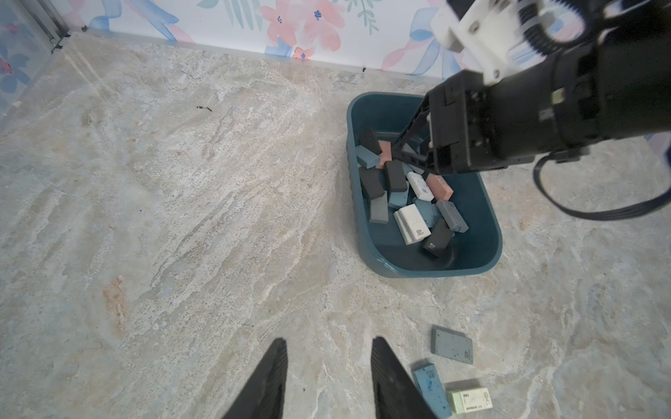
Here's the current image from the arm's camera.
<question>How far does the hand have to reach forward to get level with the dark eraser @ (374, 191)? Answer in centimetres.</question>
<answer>Looks like 23.1 cm.</answer>
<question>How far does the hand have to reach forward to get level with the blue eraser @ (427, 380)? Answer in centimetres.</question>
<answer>Looks like 8.3 cm.</answer>
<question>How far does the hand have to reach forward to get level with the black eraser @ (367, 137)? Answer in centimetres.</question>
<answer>Looks like 30.6 cm.</answer>
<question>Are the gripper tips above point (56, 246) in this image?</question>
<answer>No.</answer>
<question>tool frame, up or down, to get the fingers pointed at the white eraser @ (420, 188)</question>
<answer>Go down.</answer>
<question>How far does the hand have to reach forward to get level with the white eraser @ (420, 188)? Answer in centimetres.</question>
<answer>Looks like 24.1 cm.</answer>
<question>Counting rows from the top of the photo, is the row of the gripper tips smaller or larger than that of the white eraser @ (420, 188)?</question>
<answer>The row number is larger for the gripper tips.</answer>
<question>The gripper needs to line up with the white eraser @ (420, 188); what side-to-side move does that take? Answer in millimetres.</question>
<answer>My estimate is 124 mm right.</answer>
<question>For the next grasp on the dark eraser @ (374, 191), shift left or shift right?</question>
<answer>Right, I think.</answer>
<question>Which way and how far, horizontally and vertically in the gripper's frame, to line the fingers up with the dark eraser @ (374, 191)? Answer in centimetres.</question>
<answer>You'd move 5.8 cm right and 3.0 cm down.</answer>
